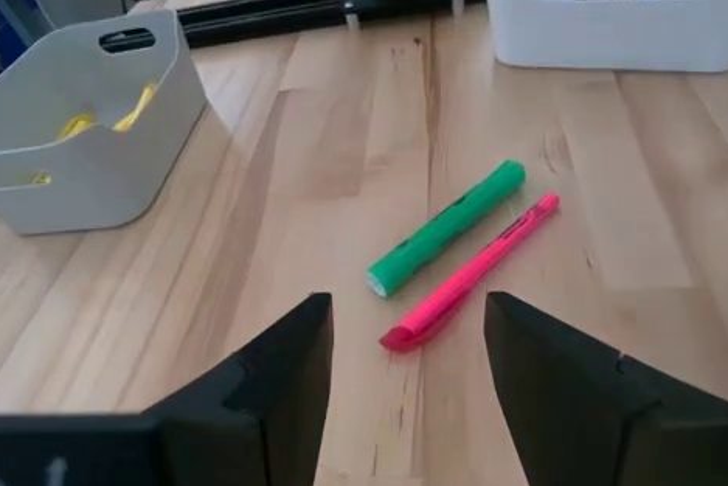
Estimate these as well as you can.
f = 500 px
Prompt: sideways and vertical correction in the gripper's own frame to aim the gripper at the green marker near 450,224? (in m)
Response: Right: 0.037 m, down: 0.039 m

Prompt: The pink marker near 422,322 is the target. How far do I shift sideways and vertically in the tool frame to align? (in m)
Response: Right: 0.017 m, down: 0.073 m

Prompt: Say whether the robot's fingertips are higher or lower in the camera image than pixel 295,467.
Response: Higher

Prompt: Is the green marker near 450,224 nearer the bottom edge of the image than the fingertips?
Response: No

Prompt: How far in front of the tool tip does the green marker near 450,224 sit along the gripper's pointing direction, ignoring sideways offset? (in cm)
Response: ~17.6 cm

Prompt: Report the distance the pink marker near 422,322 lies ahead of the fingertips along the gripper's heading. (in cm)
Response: ~12.5 cm

